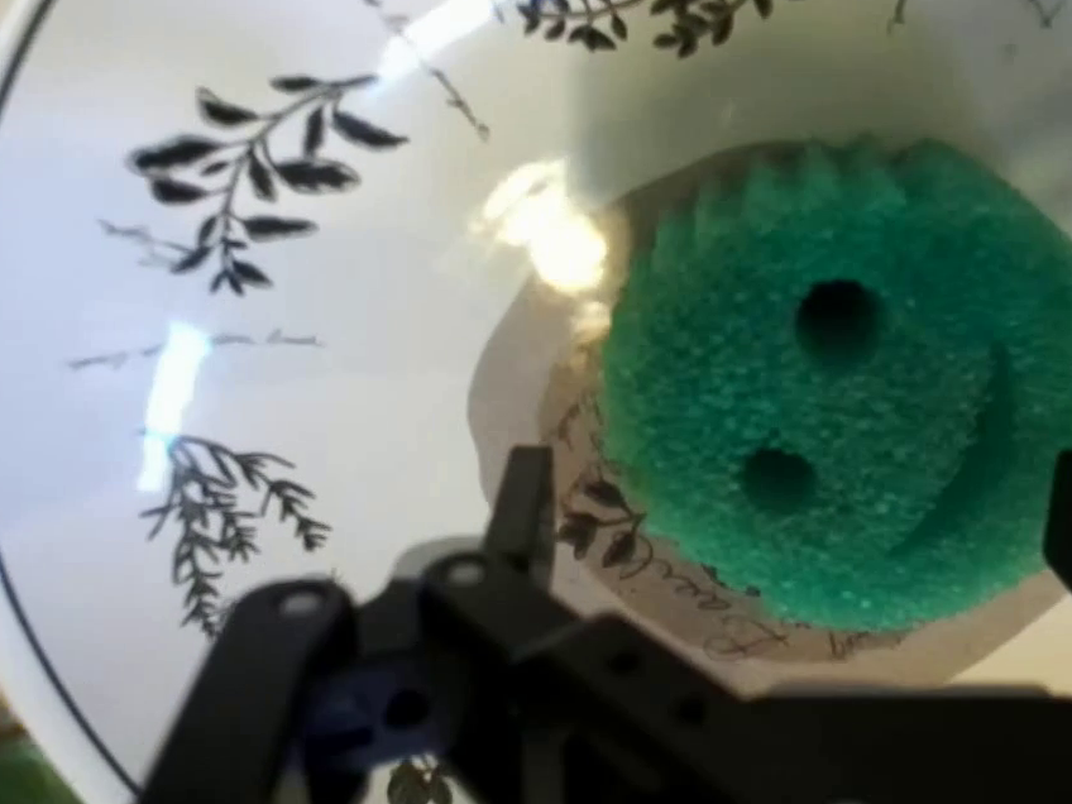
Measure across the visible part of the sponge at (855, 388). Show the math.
Actual size: about 9.0 cm
Opposite edges: (714, 573), (1011, 186)
Size in the image = sqrt((1011 - 714)^2 + (573 - 186)^2) = 488 px
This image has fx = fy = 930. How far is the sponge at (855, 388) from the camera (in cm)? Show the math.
Depth = focal length * actual size / size in the image = 930 * 9.0 / 488 = 17.2 cm
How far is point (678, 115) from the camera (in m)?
0.188
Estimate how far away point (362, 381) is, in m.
0.222
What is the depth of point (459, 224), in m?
0.204
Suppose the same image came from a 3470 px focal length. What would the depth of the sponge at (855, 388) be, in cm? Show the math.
Depth = focal length * actual size / size in the image = 3470 * 9.0 / 488 = 64.0 cm
